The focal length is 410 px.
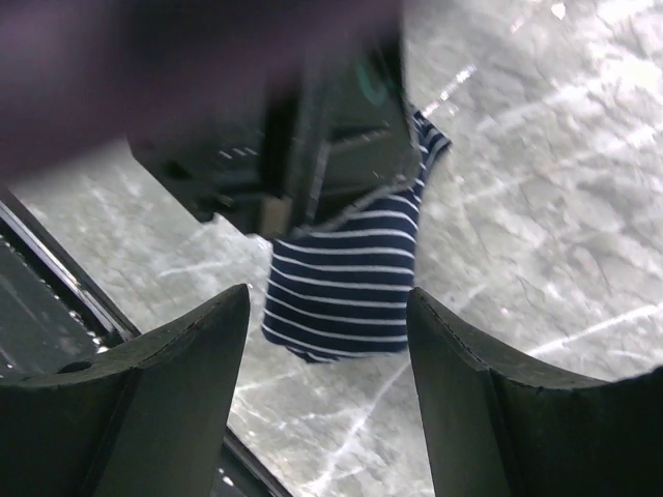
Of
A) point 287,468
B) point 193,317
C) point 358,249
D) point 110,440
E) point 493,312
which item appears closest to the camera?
point 110,440

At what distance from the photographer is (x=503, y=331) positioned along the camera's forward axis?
0.193 meters

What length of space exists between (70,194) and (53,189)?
1.1 centimetres

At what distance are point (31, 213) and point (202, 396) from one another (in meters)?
0.190

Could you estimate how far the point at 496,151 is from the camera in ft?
0.610

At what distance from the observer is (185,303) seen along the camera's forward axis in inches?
8.43

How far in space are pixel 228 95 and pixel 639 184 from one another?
0.185m

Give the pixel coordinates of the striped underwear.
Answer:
[347, 273]

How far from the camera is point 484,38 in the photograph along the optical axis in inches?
7.19

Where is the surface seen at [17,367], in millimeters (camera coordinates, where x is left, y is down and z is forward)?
(183, 69, 229)

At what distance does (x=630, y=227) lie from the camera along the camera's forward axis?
0.593 feet

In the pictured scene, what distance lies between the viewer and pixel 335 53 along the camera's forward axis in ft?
0.274

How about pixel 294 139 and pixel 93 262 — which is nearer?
pixel 294 139

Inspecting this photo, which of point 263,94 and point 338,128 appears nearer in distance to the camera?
point 263,94

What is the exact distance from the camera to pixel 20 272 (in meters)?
0.224

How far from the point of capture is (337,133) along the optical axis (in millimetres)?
116

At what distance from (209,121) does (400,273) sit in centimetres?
10.6

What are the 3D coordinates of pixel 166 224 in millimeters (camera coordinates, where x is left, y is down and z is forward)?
(90, -12, 212)
